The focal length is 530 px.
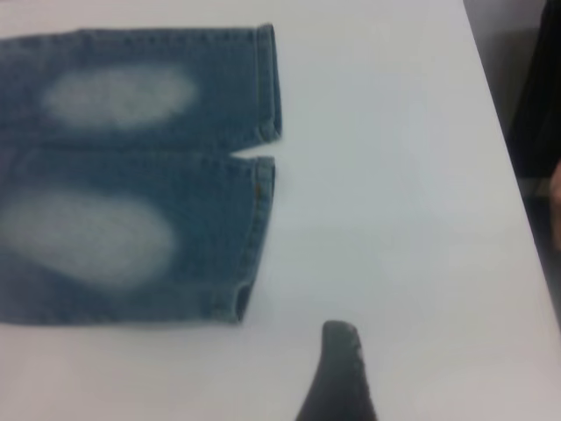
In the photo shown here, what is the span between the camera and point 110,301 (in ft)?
1.53

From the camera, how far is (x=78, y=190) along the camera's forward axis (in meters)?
0.53

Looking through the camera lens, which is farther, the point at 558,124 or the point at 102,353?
the point at 558,124

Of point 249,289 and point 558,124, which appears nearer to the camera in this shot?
point 249,289

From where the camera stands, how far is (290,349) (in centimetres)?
43.6

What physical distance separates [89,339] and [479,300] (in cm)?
32.8

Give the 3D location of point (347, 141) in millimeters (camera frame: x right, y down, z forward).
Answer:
(74, -76, 552)

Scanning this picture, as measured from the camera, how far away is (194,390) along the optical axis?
1.386ft

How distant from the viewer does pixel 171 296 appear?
46.4cm

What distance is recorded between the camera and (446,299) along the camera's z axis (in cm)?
45.0

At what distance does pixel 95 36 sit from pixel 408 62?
0.38 metres

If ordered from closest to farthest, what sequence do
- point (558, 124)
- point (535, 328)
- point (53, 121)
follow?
point (535, 328) → point (53, 121) → point (558, 124)

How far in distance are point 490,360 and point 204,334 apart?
22.9cm

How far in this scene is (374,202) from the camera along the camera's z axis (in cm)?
50.8

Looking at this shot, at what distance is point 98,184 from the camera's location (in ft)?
1.73

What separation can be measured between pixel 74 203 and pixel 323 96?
0.934 feet

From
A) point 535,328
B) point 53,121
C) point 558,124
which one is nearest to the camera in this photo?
point 535,328

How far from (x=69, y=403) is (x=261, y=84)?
37.6 centimetres

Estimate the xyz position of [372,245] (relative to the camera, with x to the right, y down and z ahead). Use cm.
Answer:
(8.8, 2.7, 48.3)

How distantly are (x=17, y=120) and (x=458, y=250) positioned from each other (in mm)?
488

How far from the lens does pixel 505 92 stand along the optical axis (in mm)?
1240

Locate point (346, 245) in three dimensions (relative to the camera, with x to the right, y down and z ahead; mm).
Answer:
(65, 27, 485)
